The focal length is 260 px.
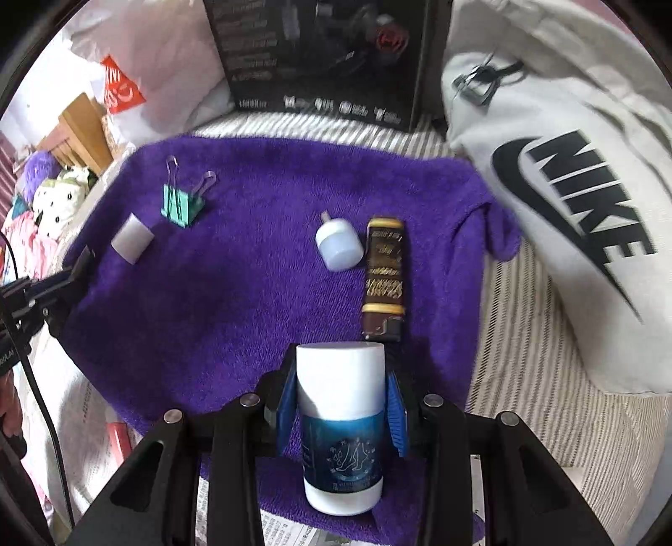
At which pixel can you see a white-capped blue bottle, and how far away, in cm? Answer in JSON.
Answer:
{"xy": [341, 424], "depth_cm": 8.4}

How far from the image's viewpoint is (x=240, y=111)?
0.819 ft

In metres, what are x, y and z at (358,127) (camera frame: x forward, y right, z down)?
(0.223, 0.017, -0.158)

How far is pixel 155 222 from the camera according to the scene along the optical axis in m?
0.182

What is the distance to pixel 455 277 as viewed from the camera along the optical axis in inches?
4.97

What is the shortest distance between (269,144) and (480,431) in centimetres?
20.9

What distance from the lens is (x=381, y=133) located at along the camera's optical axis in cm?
21.9

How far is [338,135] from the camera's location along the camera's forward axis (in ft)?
0.717

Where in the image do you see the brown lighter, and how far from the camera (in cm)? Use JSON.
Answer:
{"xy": [384, 269], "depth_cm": 14.4}

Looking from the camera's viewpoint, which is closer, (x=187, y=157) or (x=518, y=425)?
(x=518, y=425)

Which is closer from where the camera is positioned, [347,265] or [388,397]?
[388,397]

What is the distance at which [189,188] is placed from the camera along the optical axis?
0.193 meters

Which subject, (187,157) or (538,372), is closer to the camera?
(538,372)

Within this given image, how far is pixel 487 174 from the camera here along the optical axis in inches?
6.28

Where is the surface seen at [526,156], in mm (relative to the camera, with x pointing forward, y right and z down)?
(118, 118, -83)

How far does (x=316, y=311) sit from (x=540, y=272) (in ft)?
0.553

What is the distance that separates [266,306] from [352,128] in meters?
0.192

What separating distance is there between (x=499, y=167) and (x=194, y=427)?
0.221m

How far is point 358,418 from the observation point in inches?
3.35
